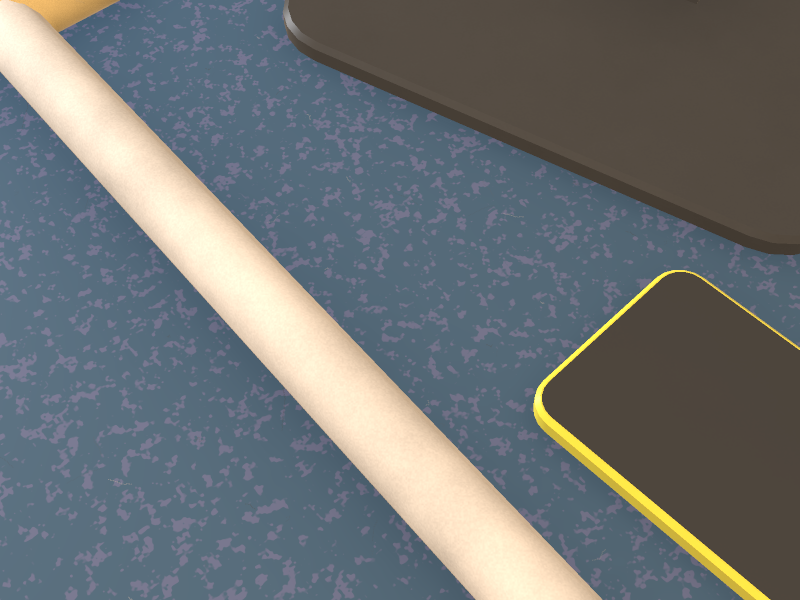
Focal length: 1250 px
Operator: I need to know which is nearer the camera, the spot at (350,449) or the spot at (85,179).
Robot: spot at (350,449)
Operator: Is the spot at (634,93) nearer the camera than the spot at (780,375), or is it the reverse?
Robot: spot at (780,375)
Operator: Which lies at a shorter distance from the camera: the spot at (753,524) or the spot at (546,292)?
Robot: spot at (753,524)
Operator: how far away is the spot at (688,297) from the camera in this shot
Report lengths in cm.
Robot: 39.6
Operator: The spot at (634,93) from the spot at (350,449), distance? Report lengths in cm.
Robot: 17.4
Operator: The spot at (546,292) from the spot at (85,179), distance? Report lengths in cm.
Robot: 16.4
